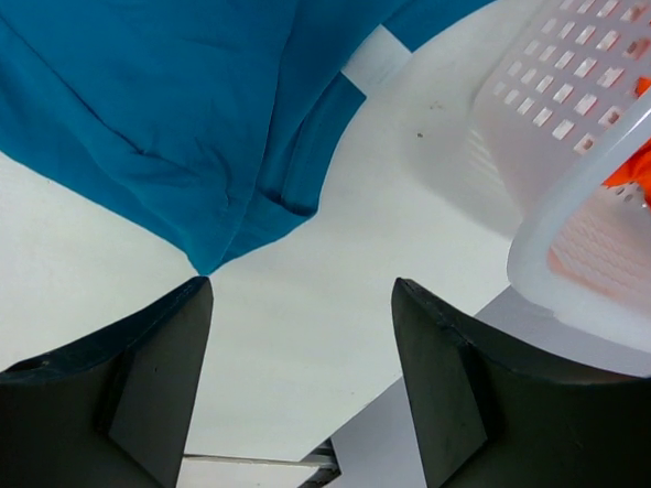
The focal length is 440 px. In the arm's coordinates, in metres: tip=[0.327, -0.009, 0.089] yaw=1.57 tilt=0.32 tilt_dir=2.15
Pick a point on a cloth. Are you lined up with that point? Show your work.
Cloth: pixel (175, 89)
Spot straight below the gripper: (261, 174)
Offset right in the picture ≈ -0.031 m
Offset up in the picture ≈ 0.040 m
Picture right, in the arm's axes = (cos(yaw), sin(yaw)) = (cos(1.57), sin(1.57)) = (0.001, 1.000)
Picture up, in the arm's axes = (-sin(yaw), cos(yaw)) = (-1.000, 0.001)
Move = offset right × picture right + offset up × picture up = -0.031 × (0.001, 1.000) + 0.040 × (-1.000, 0.001) = (-0.040, -0.031) m
New position = tip + move = (0.327, -0.009) + (-0.040, -0.031) = (0.287, -0.040) m
Length of the move = √((-0.040)² + (-0.031)²) = 0.051 m
Lined up (within 0.02 m)? 0.051 ≥ 0.02, so no
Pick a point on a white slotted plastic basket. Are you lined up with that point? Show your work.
White slotted plastic basket: pixel (560, 117)
Spot straight below the gripper: (261, 174)
Offset right in the picture ≈ 0.099 m
Offset up in the picture ≈ 0.041 m
Picture right, in the arm's axes = (cos(yaw), sin(yaw)) = (cos(1.57), sin(1.57)) = (0.001, 1.000)
Picture up, in the arm's axes = (-sin(yaw), cos(yaw)) = (-1.000, 0.001)
Move = offset right × picture right + offset up × picture up = 0.099 × (0.001, 1.000) + 0.041 × (-1.000, 0.001) = (-0.041, 0.099) m
New position = tip + move = (0.327, -0.009) + (-0.041, 0.099) = (0.286, 0.090) m
Length of the move = √((-0.041)² + 0.099²) = 0.107 m
Lined up (within 0.02 m)? 0.107 ≥ 0.02, so no
